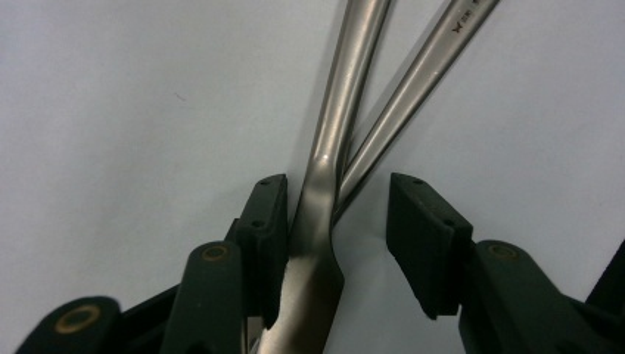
From the surface at (x=131, y=101), how far is the surface at (x=61, y=182) in millimetres?
Answer: 37
What's the range from the camera to the surface at (x=366, y=248) in millimetres?
Answer: 109
Camera distance of the surface at (x=563, y=75) in millimetres?
Answer: 106
